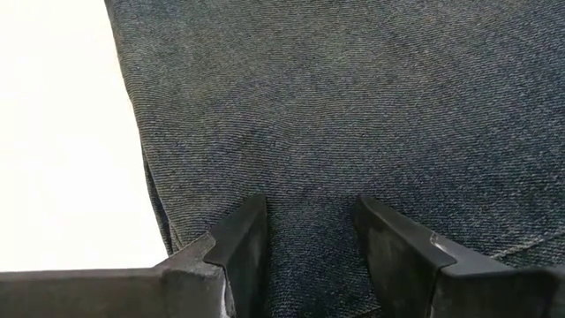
Operator: Forward distance along the gripper's pointing direction, fingertips to the garment at (x=312, y=102)? Reply in plain English.
Robot: Measured along the approach axis, the fingertips are short of the garment at (x=312, y=102) by 1.0 inches.
Operator: What two moves in the plane perpendicular to the gripper's axis would put the TCP in line with the garment at (x=312, y=102)? Reply in plain English.
Robot: Relative to where the gripper currently aims, the garment at (x=312, y=102) lies 0.1 inches right and 1.5 inches up.
